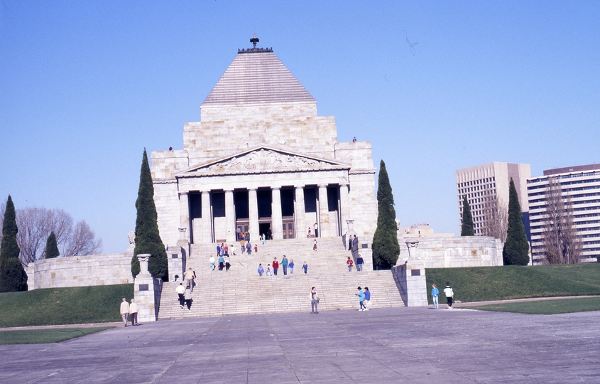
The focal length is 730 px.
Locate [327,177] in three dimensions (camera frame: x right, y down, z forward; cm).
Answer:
(244, -128, 6406)

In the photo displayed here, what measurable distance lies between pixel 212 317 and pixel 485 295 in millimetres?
16477

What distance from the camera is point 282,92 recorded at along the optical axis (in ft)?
240

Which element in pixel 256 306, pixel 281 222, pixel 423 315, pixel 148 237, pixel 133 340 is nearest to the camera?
pixel 133 340

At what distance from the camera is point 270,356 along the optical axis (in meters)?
17.0

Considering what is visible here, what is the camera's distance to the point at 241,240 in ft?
194

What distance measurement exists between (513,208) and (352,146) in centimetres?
1619

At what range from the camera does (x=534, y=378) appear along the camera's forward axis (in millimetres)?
12070

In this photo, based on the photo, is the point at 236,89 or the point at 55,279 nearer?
the point at 55,279

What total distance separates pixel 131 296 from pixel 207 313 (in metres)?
6.92

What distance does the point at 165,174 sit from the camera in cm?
6656

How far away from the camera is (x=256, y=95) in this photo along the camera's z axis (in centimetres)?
7281

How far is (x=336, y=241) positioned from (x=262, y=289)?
16.4m

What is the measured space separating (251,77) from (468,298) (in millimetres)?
39820

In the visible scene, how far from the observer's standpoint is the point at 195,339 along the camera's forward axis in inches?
906

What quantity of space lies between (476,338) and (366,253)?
3183 centimetres

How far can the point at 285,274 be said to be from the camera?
47000mm

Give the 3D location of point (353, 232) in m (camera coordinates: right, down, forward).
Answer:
(4.13, 3.16, 56.44)

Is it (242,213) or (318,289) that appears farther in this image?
(242,213)

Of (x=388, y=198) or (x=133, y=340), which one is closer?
(x=133, y=340)

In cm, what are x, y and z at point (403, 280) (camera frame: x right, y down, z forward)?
(576, 491, 4047)

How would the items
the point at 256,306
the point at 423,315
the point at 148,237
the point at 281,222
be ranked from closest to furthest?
the point at 423,315, the point at 256,306, the point at 148,237, the point at 281,222

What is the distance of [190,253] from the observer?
5578 centimetres
